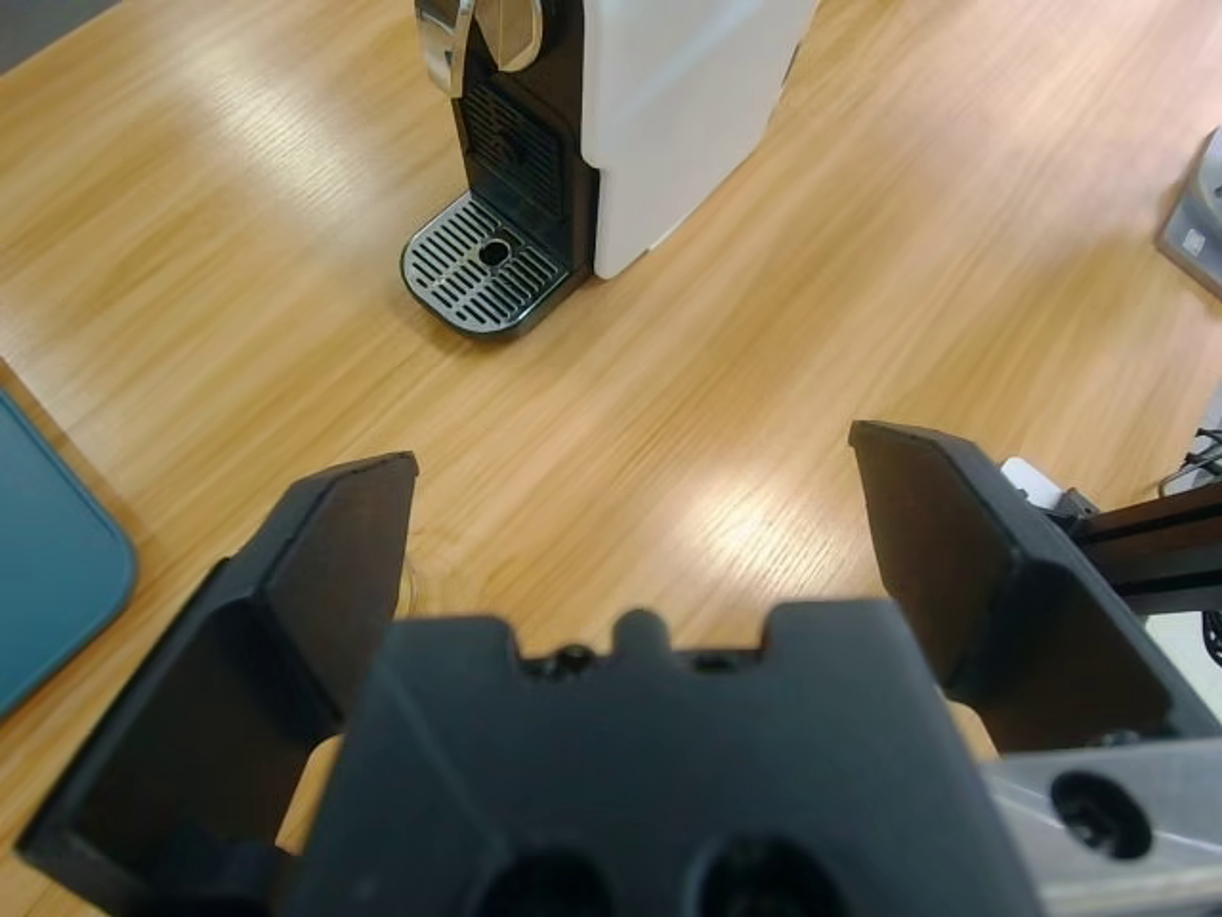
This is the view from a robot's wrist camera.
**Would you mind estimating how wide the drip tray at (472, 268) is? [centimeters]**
8.3 centimeters

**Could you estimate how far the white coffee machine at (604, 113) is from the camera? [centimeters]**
24.1 centimeters

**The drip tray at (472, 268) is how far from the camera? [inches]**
13.2 inches

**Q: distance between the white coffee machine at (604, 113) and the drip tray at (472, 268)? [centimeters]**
12.7 centimeters

